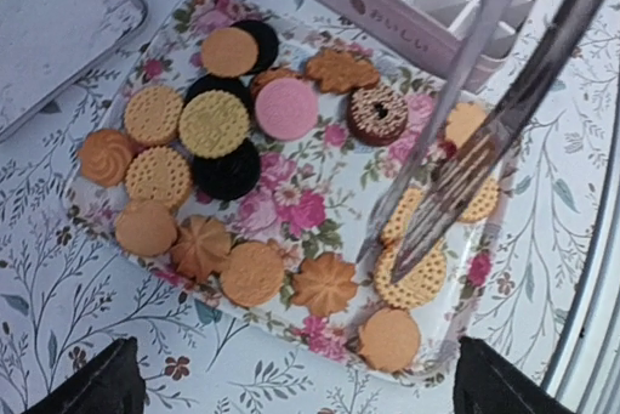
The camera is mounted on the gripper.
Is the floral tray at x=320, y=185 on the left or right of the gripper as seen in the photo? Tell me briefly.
Pretty sure it's right.
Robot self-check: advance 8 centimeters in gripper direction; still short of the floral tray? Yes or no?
yes
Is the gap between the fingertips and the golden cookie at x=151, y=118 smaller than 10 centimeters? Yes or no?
no
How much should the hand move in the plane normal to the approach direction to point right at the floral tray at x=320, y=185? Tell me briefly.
Move the gripper 1.5 centimeters right and 5.2 centimeters down.
